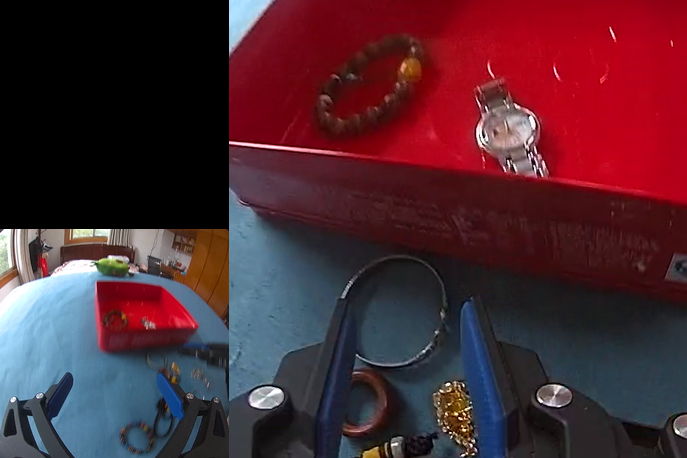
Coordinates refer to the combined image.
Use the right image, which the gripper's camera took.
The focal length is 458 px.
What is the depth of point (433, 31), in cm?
28.3
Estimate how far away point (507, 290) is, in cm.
17.7
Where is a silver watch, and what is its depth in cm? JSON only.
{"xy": [509, 131], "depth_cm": 21.1}
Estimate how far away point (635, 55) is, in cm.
21.8
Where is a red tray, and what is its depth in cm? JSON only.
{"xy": [557, 230], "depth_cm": 13.7}
